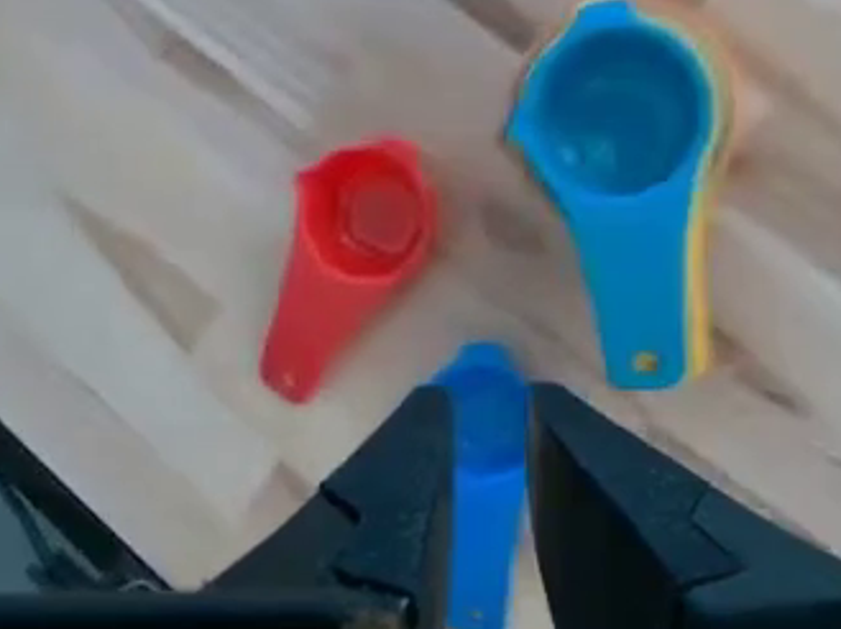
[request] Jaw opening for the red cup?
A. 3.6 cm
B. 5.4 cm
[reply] B
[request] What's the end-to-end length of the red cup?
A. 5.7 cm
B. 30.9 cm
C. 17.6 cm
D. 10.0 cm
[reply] D
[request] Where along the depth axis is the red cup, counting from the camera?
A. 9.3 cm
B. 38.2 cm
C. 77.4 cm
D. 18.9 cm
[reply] B
